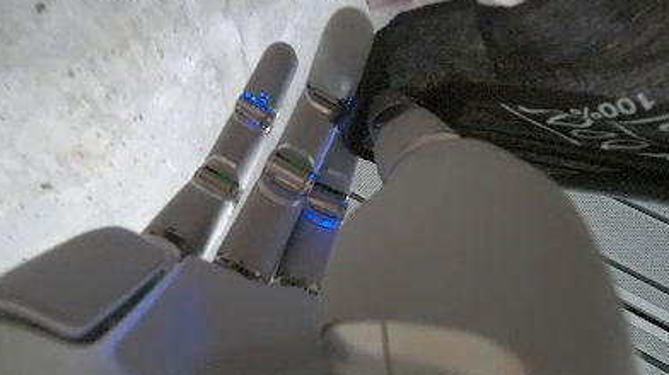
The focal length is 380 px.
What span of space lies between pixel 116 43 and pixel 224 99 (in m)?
0.26

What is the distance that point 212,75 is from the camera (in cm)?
64.6

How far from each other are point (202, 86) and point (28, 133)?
28.2cm

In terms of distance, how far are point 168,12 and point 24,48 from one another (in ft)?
0.61

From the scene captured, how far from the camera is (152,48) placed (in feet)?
1.65

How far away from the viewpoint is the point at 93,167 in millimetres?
492

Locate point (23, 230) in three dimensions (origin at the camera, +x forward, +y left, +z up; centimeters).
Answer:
(43.5, 38.0, -4.9)

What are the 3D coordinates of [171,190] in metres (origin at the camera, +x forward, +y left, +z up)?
(0.673, 0.299, -0.005)

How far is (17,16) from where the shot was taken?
34.0 cm

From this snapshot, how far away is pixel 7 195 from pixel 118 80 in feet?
0.58

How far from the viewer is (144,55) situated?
1.626ft

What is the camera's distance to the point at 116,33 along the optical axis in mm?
444

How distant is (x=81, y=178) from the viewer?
48.2cm

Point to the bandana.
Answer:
(611, 67)

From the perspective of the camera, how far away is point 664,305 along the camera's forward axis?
3.796ft
